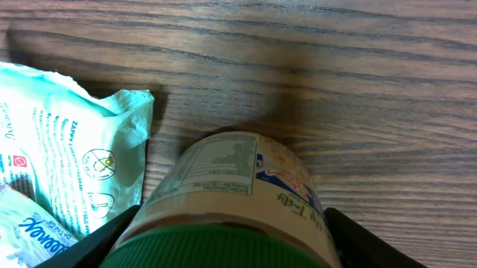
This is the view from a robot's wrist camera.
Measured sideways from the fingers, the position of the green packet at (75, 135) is 5.6 cm to the left.
